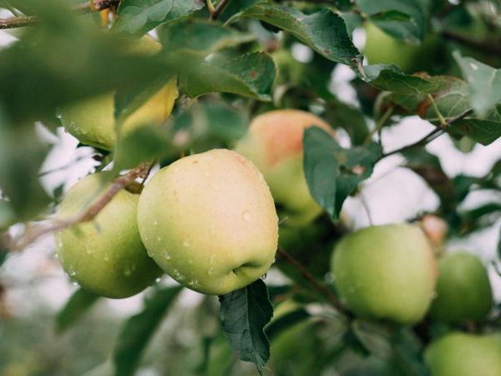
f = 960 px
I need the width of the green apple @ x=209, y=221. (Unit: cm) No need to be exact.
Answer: about 7 cm
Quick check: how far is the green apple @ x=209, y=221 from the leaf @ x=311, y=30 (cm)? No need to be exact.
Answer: about 13 cm
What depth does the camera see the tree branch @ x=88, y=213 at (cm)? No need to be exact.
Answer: about 46 cm
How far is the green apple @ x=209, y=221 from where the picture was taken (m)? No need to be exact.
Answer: about 0.51 m
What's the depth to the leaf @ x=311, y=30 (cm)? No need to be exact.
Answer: about 55 cm
